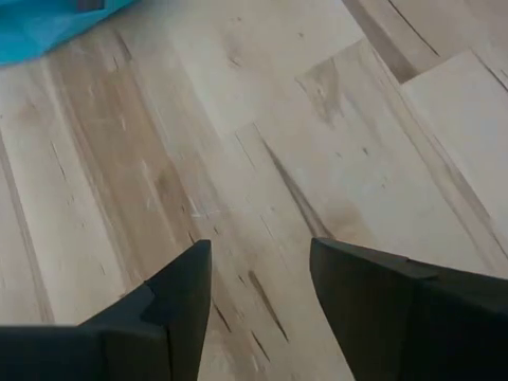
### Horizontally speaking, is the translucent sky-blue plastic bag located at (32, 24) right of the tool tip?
No.

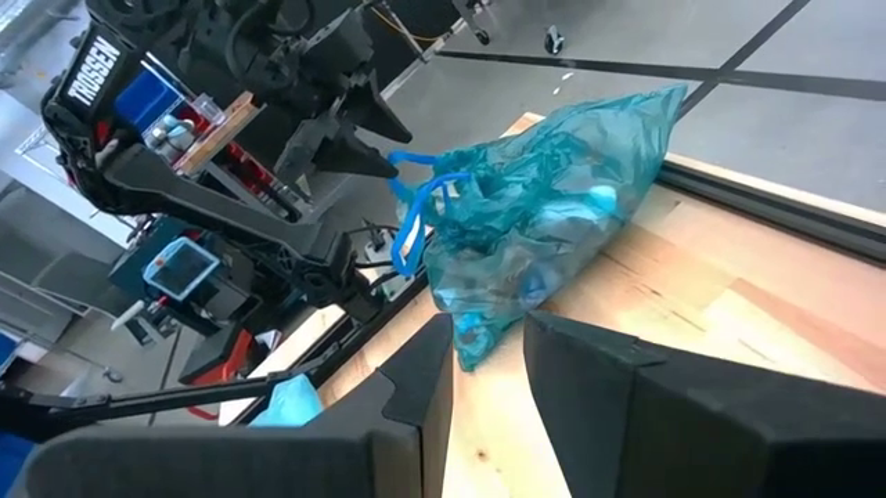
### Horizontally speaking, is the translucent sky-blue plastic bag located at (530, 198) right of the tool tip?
Yes.

